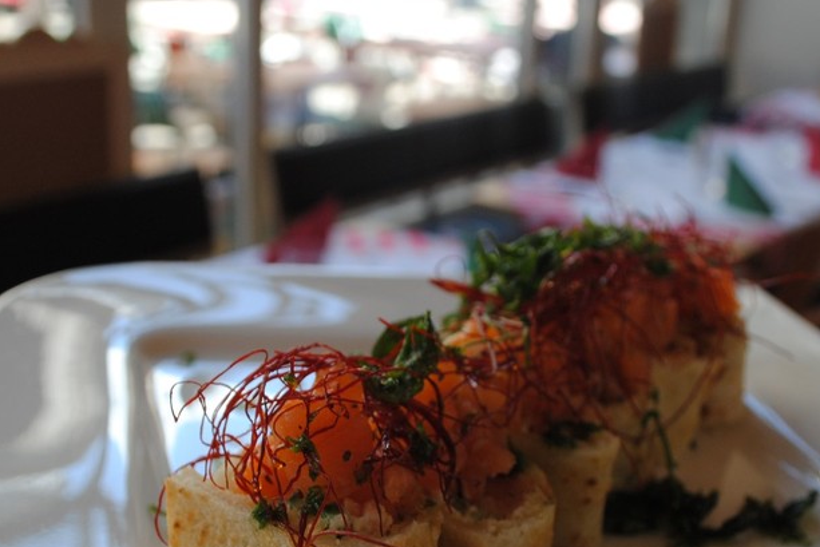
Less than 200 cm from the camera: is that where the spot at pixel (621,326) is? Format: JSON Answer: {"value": true}
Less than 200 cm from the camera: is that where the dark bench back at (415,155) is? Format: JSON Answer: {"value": false}
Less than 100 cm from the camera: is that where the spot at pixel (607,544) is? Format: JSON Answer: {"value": false}
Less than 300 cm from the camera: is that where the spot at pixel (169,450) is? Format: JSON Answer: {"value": true}
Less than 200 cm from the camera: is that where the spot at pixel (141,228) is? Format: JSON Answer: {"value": false}
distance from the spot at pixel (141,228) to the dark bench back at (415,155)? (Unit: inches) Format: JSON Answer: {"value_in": 43.4}
